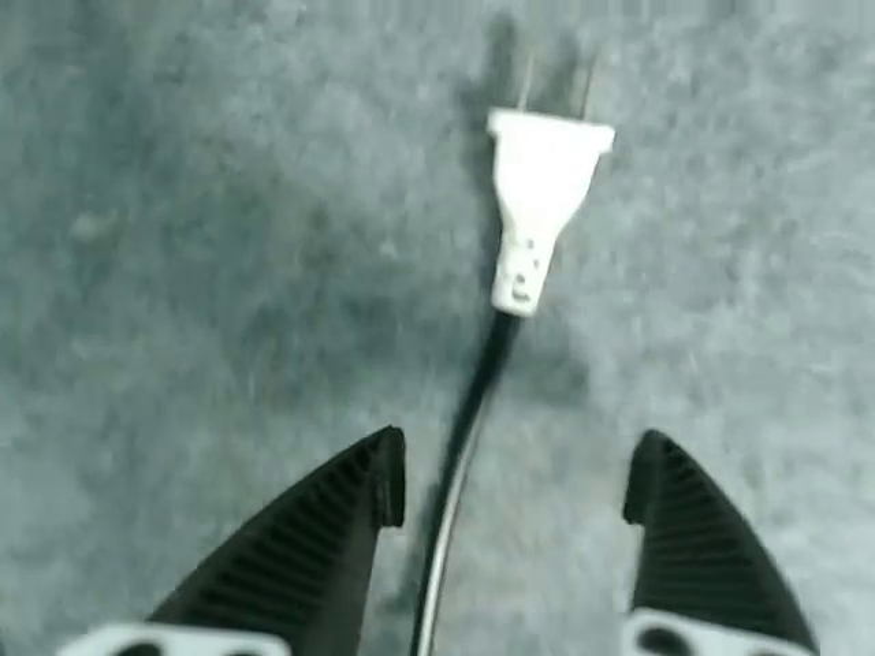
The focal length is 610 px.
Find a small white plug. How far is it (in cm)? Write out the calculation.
Location: (548, 156)
Endpoints: (518, 314), (553, 116)
Span in the image = √((553 − 518)² + (314 − 116)²) = 201 px
Actual span ≈ 4.2 cm
Distance from the camera = focal length × actual span ÷ span in the image = 610 × 4.2 ÷ 201 = 12.7 cm
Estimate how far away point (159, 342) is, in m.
0.144
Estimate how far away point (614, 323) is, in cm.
13.4
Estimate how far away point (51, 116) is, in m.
0.137
